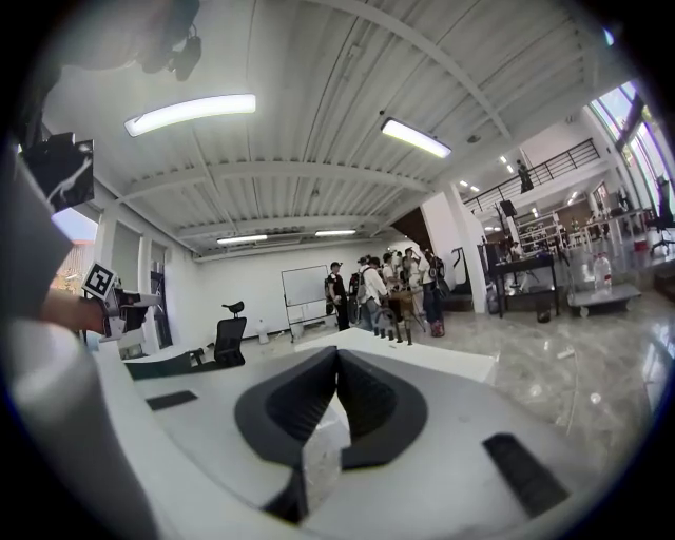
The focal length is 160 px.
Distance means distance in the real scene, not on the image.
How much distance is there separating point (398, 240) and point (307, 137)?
5.50 metres

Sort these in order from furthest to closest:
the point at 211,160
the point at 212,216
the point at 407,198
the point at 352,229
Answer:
the point at 352,229
the point at 407,198
the point at 212,216
the point at 211,160

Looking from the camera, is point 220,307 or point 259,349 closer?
point 259,349

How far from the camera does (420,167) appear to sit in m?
2.57

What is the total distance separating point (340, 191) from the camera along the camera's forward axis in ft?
10.14

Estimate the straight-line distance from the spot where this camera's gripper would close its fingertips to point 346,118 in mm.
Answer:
2264

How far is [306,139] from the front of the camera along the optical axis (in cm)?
170.7

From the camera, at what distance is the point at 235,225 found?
313.4 centimetres

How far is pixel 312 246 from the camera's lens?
5.16 m

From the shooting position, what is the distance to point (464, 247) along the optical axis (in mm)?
2691

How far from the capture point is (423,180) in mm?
3075

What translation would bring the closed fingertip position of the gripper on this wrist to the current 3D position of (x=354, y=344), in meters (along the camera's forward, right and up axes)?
(1.294, 0.187, -0.681)

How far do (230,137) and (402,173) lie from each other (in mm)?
2911

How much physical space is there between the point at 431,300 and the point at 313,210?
3291 mm

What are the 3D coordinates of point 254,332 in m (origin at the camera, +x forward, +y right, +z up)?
(4.193, -2.376, -1.959)

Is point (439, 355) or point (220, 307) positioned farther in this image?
point (220, 307)

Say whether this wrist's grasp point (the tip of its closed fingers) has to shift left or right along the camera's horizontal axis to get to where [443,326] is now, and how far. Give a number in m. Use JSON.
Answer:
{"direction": "right", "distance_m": 1.717}

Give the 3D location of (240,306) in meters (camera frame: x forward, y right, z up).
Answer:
(2.039, -1.345, -0.573)

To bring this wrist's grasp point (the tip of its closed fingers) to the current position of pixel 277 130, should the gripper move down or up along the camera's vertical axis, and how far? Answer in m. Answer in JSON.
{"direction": "up", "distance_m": 1.639}

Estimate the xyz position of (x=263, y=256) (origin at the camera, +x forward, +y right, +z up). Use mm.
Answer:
(4744, -2275, 293)

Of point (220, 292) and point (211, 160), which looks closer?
point (211, 160)

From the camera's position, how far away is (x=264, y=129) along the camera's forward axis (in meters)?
1.40

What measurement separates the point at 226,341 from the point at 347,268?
4.29m

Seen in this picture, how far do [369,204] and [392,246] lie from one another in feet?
9.43

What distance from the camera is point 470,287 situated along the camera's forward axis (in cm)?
293.7

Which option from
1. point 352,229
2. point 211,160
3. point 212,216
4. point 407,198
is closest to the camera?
point 211,160

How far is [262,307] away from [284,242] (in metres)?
2.07
